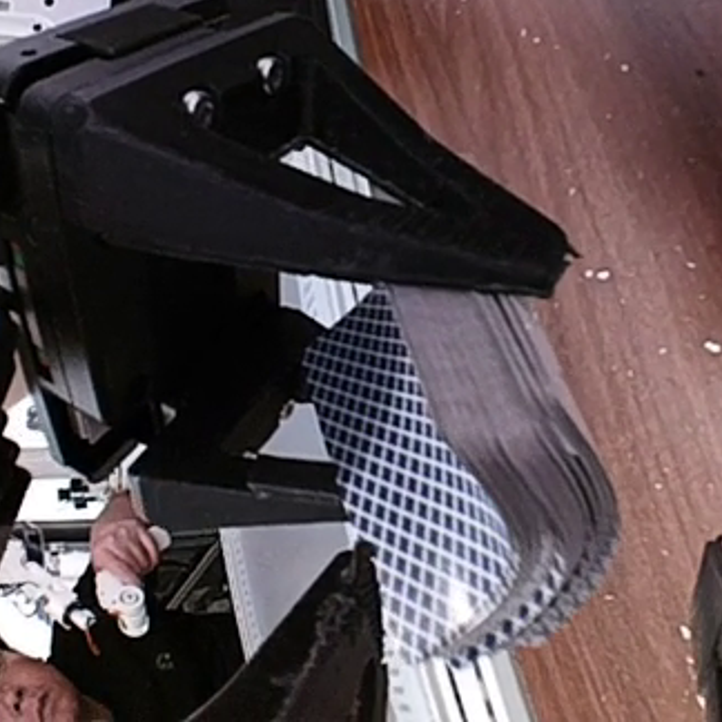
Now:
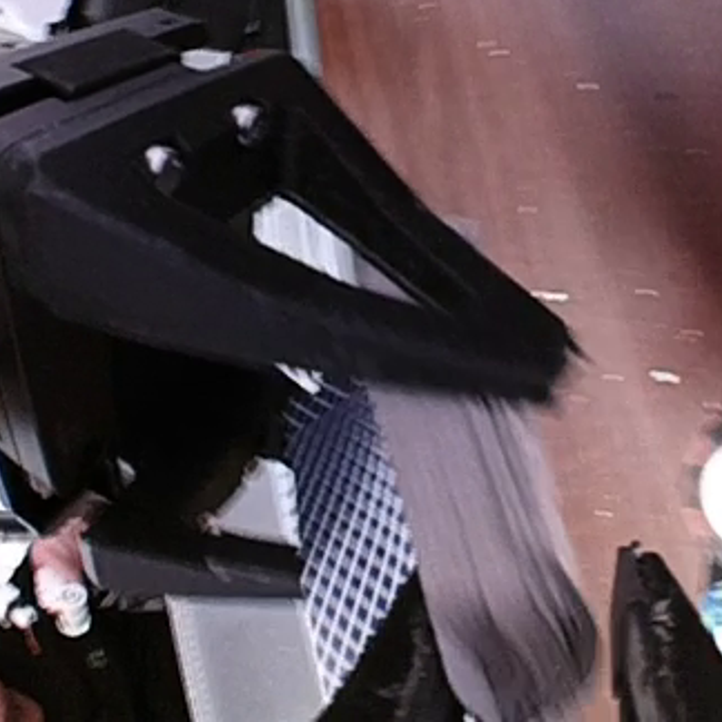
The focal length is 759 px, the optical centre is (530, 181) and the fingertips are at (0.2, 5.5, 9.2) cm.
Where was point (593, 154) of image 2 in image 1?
[634, 133]
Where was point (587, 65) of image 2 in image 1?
[625, 47]
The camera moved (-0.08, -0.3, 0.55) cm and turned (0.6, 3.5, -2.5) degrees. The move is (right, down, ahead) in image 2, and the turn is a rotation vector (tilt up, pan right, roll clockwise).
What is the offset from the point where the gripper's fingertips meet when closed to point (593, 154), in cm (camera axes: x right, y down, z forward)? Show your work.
In image 1: (634, 133)
Lens distortion: small
Corrected for the turn = (634, 133) rotated by (-0.6, -3.5, 2.5) degrees = (589, 145)
Parallax in y = 145 - 154 = -9 px, too small to triangulate
Depth ≈ 22.7 cm
Right of the camera = (x - centre x) × depth / focal length = (593 - 530) × 22.7 / 759 = 1.9 cm
Down from the camera = (y - centre y) × depth / focal length = (154 - 181) × 22.7 / 759 = -0.8 cm
Offset = (right, down, depth) - fingertips = (1.9, -0.8, 22.7) - (0.2, 5.5, 9.2) = (1.7, -6.3, 13.5) cm
Between the fingers? no
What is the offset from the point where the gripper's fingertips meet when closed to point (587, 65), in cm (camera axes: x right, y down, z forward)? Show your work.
In image 1: (625, 47)
Lens distortion: small
Corrected for the turn = (625, 47) rotated by (-0.6, -3.5, 2.5) degrees = (584, 59)
Parallax in y = 59 - 65 = -6 px, too small to triangulate
Depth ≈ 23.4 cm
Right of the camera = (x - centre x) × depth / focal length = (587 - 530) × 23.4 / 759 = 1.8 cm
Down from the camera = (y - centre y) × depth / focal length = (65 - 181) × 23.4 / 759 = -3.6 cm
Offset = (right, down, depth) - fingertips = (1.8, -3.6, 23.4) - (0.2, 5.5, 9.2) = (1.6, -9.1, 14.2) cm
Between the fingers? no
